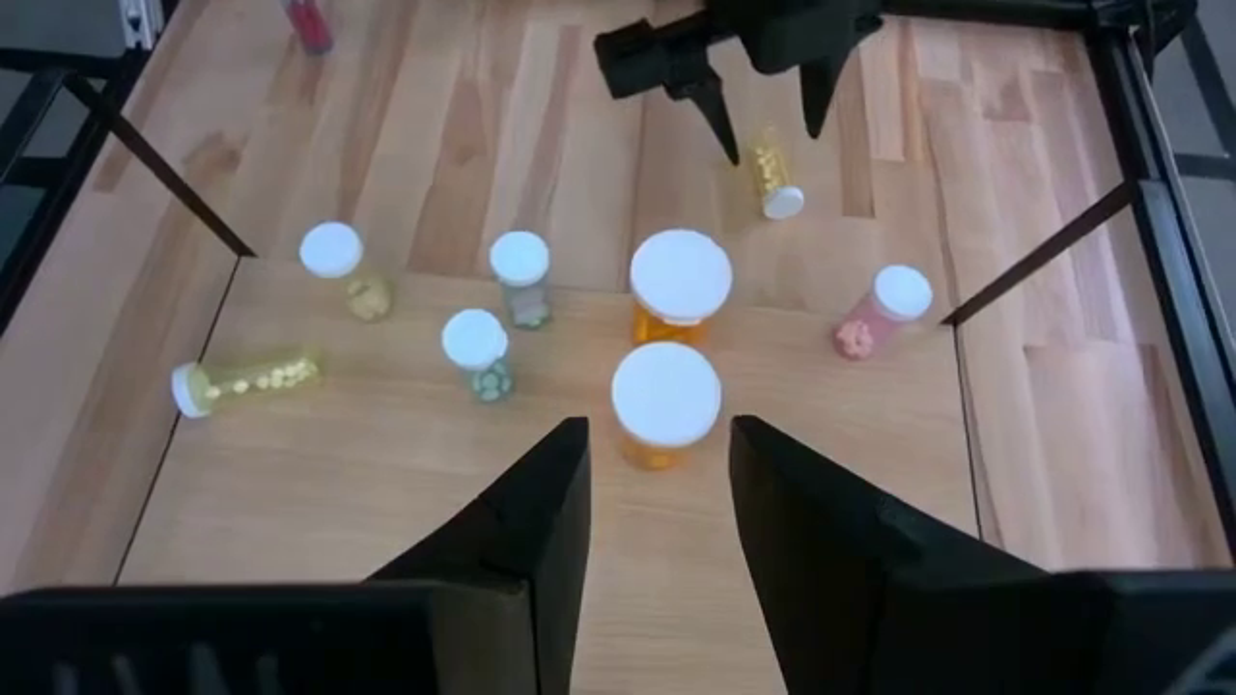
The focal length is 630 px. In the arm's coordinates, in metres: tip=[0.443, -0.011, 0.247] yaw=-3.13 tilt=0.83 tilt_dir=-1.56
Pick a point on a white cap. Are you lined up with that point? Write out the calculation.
White cap: pixel (667, 383)
Spot straight below the gripper: (633, 582)
Error right in the picture ≈ 0.013 m
Error up in the picture ≈ 0.070 m
Picture right, in the arm's axes = (cos(yaw), sin(yaw)) = (cos(-3.13), sin(-3.13)) = (-1.000, -0.012)
Picture up, in the arm's axes = (-sin(yaw), cos(yaw)) = (0.012, -1.000)
Move = error right * picture right + error up * picture up = 0.013 * (-1.000, -0.012) + 0.070 * (0.012, -1.000) = (-0.012, -0.070) m
Target = tip + move = (0.443, -0.011) + (-0.012, -0.070) = (0.431, -0.081) m
Length of the move = sqrt((-0.012)^2 + (-0.070)^2) = 0.071 m
Lined up (within 0.02 m)? 0.071 >= 0.02, so no
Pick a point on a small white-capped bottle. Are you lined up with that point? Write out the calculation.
Small white-capped bottle: pixel (522, 250)
Spot straight below the gripper: (633, 582)
Error right in the picture ≈ -0.050 m
Error up in the picture ≈ 0.136 m
Picture right, in the arm's axes = (cos(yaw), sin(yaw)) = (cos(-3.13), sin(-3.13)) = (-1.000, -0.012)
Picture up, in the arm's axes = (-sin(yaw), cos(yaw)) = (0.012, -1.000)
Move = error right * picture right + error up * picture up = -0.050 * (-1.000, -0.012) + 0.136 * (0.012, -1.000) = (0.052, -0.135) m
Target = tip + move = (0.443, -0.011) + (0.052, -0.135) = (0.495, -0.146) m
Length of the move = sqrt(0.052^2 + (-0.135)^2) = 0.145 m
Lined up (within 0.02 m)? 0.145 >= 0.02, so no
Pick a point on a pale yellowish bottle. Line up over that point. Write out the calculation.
Pale yellowish bottle: pixel (207, 387)
Spot straight below the gripper: (633, 582)
Error right in the picture ≈ -0.212 m
Error up in the picture ≈ 0.089 m
Picture right, in the arm's axes = (cos(yaw), sin(yaw)) = (cos(-3.13), sin(-3.13)) = (-1.000, -0.012)
Picture up, in the arm's axes = (-sin(yaw), cos(yaw)) = (0.012, -1.000)
Move = error right * picture right + error up * picture up = -0.212 * (-1.000, -0.012) + 0.089 * (0.012, -1.000) = (0.213, -0.086) m
Target = tip + move = (0.443, -0.011) + (0.213, -0.086) = (0.656, -0.097) m
Length of the move = sqrt(0.213^2 + (-0.086)^2) = 0.230 m
Lined up to begin with (within 0.02 m)? 0.230 >= 0.02, so no
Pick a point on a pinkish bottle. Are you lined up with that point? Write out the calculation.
Pinkish bottle: pixel (895, 305)
Spot straight below the gripper: (633, 582)
Error right in the picture ≈ 0.118 m
Error up in the picture ≈ 0.111 m
Picture right, in the arm's axes = (cos(yaw), sin(yaw)) = (cos(-3.13), sin(-3.13)) = (-1.000, -0.012)
Picture up, in the arm's axes = (-sin(yaw), cos(yaw)) = (0.012, -1.000)
Move = error right * picture right + error up * picture up = 0.118 * (-1.000, -0.012) + 0.111 * (0.012, -1.000) = (-0.117, -0.112) m
Target = tip + move = (0.443, -0.011) + (-0.117, -0.112) = (0.326, -0.123) m
Length of the move = sqrt((-0.117)^2 + (-0.112)^2) = 0.162 m
Lined up (within 0.02 m)? 0.162 >= 0.02, so no
